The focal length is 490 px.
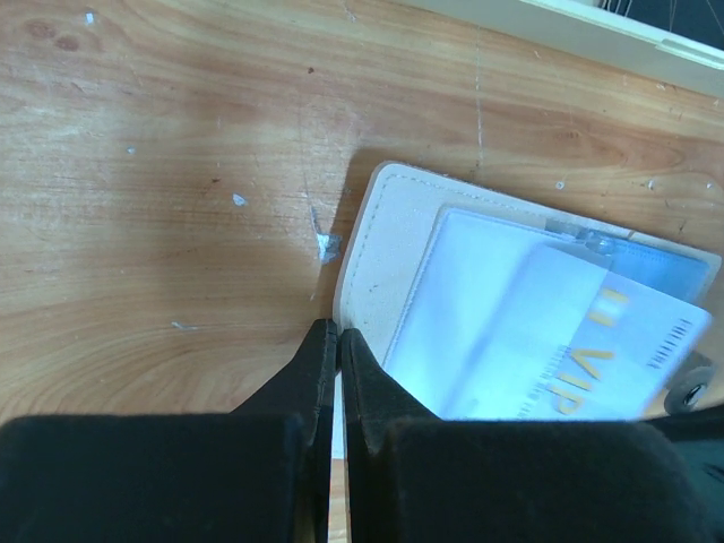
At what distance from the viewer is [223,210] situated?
5.07 inches

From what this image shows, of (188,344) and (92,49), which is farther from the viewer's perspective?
(188,344)

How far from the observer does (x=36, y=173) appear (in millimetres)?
111

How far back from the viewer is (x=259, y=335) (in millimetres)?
146

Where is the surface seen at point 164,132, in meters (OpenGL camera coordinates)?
(-0.048, 0.034, -0.117)

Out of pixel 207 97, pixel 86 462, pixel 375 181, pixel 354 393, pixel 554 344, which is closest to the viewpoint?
pixel 86 462

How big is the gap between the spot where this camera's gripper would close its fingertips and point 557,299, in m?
0.08

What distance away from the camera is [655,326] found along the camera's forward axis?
0.19 m

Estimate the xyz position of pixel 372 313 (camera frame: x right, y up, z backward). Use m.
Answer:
(0.003, -0.013, -0.152)

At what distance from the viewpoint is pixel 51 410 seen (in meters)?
0.13

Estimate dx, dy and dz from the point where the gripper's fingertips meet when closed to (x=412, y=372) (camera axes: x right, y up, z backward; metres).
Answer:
(0.023, -0.014, -0.014)

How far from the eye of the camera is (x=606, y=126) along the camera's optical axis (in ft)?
0.53

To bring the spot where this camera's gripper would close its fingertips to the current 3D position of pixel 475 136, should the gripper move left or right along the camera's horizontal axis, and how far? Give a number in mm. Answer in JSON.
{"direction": "right", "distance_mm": 40}

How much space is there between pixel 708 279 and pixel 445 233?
13.3 cm

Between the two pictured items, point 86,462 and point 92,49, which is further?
point 92,49

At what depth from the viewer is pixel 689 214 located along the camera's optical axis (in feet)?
0.62

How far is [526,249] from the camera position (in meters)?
0.16

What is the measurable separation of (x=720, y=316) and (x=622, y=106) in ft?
0.39

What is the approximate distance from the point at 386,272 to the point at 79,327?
8.7 centimetres

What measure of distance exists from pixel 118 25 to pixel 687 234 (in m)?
0.20

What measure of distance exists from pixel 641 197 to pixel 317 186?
12.0cm

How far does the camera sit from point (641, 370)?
7.79 inches

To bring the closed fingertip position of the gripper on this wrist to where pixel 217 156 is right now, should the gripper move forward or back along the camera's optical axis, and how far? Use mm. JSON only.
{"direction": "back", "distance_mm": 26}

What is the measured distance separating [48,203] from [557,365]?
0.17 m

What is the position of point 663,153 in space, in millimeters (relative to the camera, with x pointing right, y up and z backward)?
(105, 41, -173)

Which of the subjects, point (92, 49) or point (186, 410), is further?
point (186, 410)

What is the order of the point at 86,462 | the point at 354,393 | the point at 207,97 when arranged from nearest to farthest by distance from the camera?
the point at 86,462
the point at 354,393
the point at 207,97
